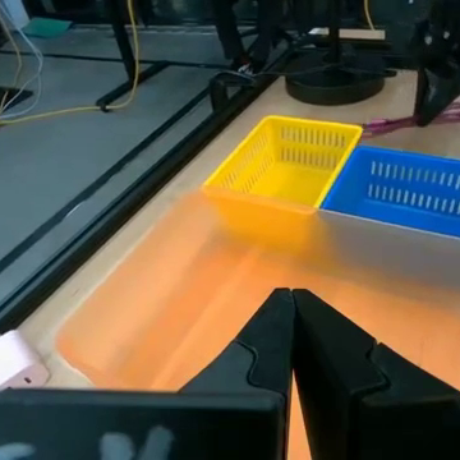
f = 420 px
Would the test x < width / 2 evaluate to true for the blue basket located at (441, 196)?
Answer:
no
Where should a text box go to avoid covering the blue basket located at (441, 196), left or right?
Answer:
left
